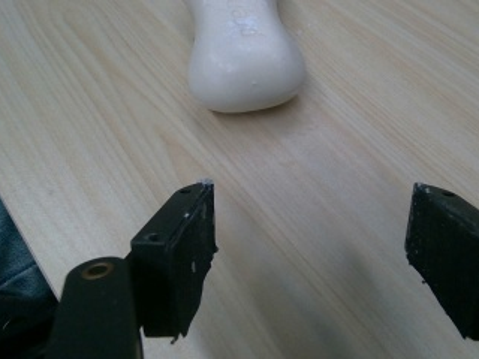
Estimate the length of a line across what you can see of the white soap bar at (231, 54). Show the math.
Real size ≈ 4.6 cm
Endpoints: (190, 57), (299, 51)
Size in the image = √((299 - 190)² + (57 - 51)²) = 109 px
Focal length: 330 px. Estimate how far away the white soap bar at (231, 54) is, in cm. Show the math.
Distance from the camera = focal length · real size / size in the image = 330 · 4.6 / 109 = 13.9 cm
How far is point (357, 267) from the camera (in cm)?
12.8
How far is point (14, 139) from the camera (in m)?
0.146
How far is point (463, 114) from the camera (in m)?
0.157
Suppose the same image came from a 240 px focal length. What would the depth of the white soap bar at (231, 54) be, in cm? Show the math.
Distance from the camera = focal length · real size / size in the image = 240 · 4.6 / 109 = 10.1 cm
